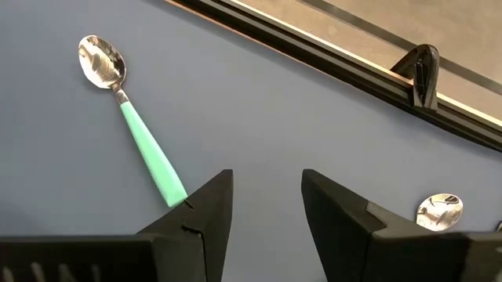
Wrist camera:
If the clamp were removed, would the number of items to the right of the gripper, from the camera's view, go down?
yes

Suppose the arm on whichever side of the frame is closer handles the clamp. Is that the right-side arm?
yes

